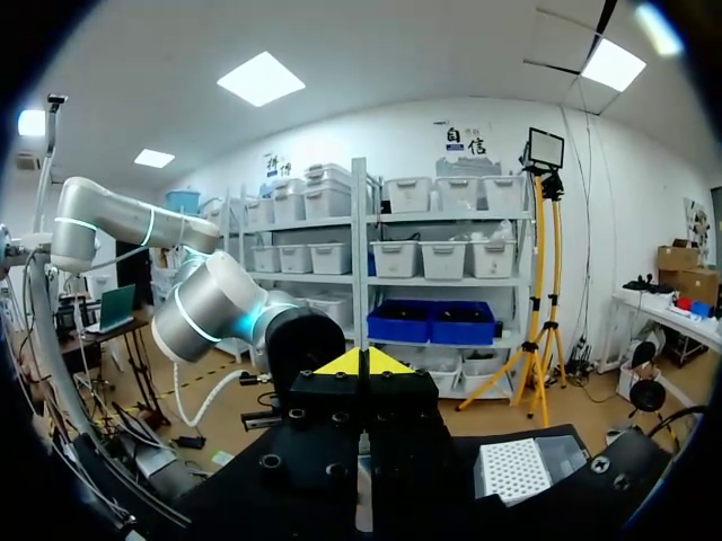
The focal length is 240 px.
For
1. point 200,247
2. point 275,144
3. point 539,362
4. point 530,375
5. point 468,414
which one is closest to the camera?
point 200,247

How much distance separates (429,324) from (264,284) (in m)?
1.895

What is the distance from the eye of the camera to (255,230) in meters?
1.936

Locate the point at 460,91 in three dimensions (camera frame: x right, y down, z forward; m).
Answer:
(0.898, -1.628, 1.695)

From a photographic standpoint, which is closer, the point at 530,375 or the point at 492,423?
the point at 492,423

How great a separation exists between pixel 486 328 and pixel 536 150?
111.0 centimetres

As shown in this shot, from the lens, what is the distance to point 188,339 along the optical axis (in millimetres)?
237

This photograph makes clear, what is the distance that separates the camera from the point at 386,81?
5.502ft

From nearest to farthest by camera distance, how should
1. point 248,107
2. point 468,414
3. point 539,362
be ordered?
point 539,362
point 468,414
point 248,107

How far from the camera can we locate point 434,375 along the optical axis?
4.573ft

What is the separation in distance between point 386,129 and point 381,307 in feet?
5.442

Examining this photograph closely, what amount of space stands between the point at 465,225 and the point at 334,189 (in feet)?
3.468

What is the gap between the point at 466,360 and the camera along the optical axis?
1.623 meters

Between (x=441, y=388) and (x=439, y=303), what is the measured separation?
0.736 meters

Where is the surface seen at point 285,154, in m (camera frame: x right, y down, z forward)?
(-0.920, -1.246, 2.429)

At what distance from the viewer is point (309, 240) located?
228.6 cm

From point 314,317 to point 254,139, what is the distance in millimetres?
3292

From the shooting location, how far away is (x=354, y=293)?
1653 millimetres

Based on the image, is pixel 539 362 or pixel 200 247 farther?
pixel 539 362

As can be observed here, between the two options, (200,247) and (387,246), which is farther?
(387,246)

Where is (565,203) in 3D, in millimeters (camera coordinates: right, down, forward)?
(1785, -536, 1521)

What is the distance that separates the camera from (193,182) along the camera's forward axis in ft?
10.236

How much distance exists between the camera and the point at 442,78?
154.3 cm
